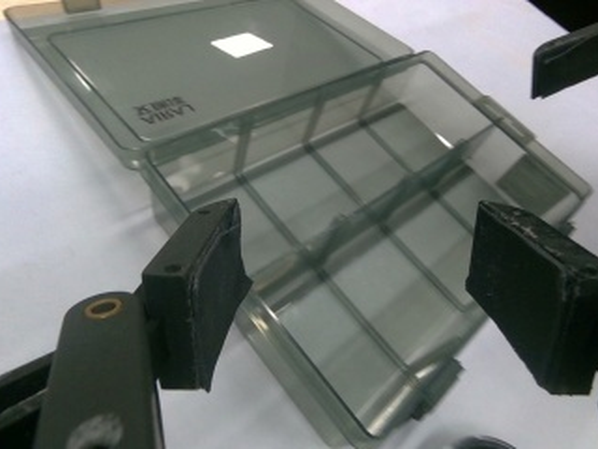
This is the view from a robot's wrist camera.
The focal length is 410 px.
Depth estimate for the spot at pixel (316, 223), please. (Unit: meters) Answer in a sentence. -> From where the picture was taken, the spot at pixel (316, 223) is about 0.207 meters away.
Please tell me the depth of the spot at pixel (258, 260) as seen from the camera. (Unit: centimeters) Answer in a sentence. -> In this image, the depth of the spot at pixel (258, 260) is roughly 18.8 centimeters.
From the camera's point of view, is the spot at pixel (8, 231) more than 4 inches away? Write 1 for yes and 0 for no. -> 1
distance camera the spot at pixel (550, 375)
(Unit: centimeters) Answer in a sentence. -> Relative to the camera, the spot at pixel (550, 375) sits at a depth of 6.1 centimeters.
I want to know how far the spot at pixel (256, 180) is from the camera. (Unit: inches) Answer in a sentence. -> The spot at pixel (256, 180) is at a depth of 8.4 inches.
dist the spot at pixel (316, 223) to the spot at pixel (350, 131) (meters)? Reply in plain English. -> Straight-line distance, the spot at pixel (316, 223) to the spot at pixel (350, 131): 0.077 meters.
